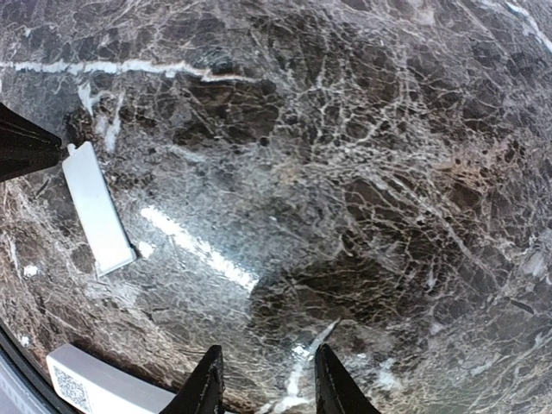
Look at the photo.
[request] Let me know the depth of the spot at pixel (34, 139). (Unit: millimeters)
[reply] Approx. 104 mm
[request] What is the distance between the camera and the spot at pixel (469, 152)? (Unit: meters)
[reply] Approx. 0.089 m
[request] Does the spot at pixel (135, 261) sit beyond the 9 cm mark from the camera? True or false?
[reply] True
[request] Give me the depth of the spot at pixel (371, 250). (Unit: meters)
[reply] Approx. 0.101 m
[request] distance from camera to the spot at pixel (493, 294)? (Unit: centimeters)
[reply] Approx. 9.2 cm
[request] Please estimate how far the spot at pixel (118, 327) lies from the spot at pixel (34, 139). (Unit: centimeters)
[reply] Approx. 10.2 cm
